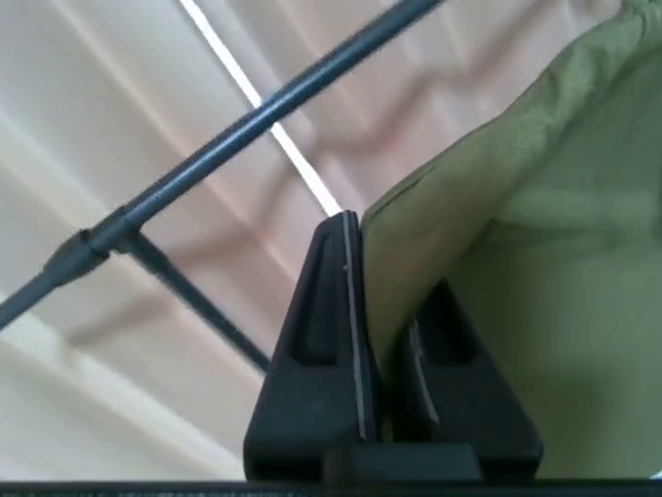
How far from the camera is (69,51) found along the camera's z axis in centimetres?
43.5

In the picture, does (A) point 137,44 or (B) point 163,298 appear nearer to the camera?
(A) point 137,44

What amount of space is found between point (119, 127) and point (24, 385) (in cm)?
37.7

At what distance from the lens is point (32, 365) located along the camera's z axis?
0.577 metres

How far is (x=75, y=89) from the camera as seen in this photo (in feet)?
1.475

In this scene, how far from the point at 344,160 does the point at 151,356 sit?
15.22 inches

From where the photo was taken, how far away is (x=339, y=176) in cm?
57.9

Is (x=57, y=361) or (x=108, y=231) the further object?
(x=57, y=361)

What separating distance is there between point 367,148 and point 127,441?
0.576 meters

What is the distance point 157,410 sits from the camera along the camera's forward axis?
2.235 feet

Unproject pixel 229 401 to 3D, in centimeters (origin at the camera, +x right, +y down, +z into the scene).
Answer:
(-16.6, 24.8, 72.5)

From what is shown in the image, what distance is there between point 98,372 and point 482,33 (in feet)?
2.198

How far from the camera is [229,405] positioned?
0.730m

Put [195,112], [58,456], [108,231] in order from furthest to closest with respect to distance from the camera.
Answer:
[58,456] > [195,112] > [108,231]

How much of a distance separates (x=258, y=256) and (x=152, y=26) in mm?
296

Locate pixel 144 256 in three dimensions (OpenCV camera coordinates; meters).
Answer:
(-0.161, 0.006, 0.383)

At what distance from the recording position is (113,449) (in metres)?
0.690

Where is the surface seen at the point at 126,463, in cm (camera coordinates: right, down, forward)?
(-33.0, 34.6, 71.2)

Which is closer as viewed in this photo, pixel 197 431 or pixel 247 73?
pixel 247 73

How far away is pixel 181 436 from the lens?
72.3 cm

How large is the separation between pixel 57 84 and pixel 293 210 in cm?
29.0

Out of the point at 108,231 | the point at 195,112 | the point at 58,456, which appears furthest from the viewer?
the point at 58,456

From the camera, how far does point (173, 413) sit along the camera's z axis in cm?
69.4
